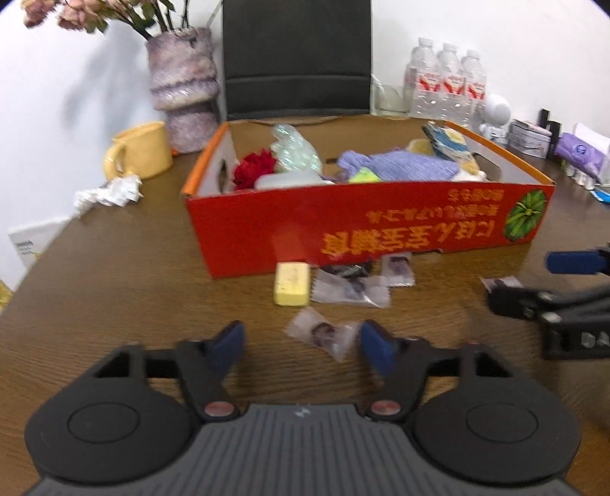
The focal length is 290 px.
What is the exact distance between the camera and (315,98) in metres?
0.44

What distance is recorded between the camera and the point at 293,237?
0.636ft

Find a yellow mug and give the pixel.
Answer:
(141,151)

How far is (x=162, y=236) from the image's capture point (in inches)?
10.51

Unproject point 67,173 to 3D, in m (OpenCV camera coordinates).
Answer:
(-0.664, -0.230, 0.570)

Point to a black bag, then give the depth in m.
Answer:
(297, 57), 0.395 m

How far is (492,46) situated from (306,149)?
622mm

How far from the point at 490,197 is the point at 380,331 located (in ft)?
0.51

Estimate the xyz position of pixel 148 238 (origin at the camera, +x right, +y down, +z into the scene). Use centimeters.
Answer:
(-16.1, -1.8, 26.5)

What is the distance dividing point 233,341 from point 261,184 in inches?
6.49

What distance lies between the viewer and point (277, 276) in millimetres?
196

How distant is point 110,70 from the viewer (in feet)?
1.44

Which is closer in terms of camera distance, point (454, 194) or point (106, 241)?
point (454, 194)

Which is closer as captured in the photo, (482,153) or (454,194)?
(454,194)

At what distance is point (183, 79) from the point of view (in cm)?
38.6

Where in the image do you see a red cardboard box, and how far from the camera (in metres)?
(381, 225), 0.196 metres

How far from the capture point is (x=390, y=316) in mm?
179

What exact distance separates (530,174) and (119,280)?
42.2 centimetres

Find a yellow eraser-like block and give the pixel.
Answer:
[292,283]

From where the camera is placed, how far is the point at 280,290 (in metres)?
0.18
